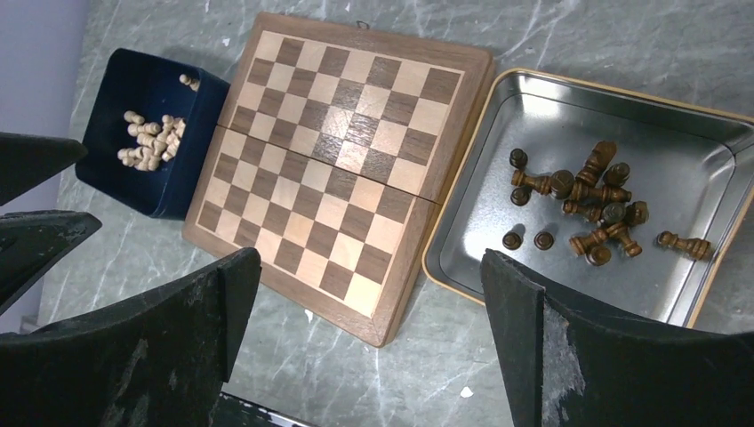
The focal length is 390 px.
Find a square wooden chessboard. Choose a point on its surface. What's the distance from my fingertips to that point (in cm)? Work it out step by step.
Where the fingertips would meet: pixel (369, 260), depth ≈ 14.9 cm
Square wooden chessboard: pixel (354, 101), depth ≈ 39.0 cm
Ahead = object depth - fingertip depth = 39.0 - 14.9 = 24.1 cm
Right of the fingertips ≈ -2.4 cm
Down from the fingertips ≈ -13.0 cm
Total distance = √(ahead² + right² + down²) = √(24.1² + (-2.4)² + (-13.0)²) = 27.5 cm
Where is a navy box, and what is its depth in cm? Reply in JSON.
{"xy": [142, 88], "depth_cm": 54.5}
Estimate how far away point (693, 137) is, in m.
0.294
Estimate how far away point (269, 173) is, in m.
0.422
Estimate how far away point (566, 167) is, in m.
0.327
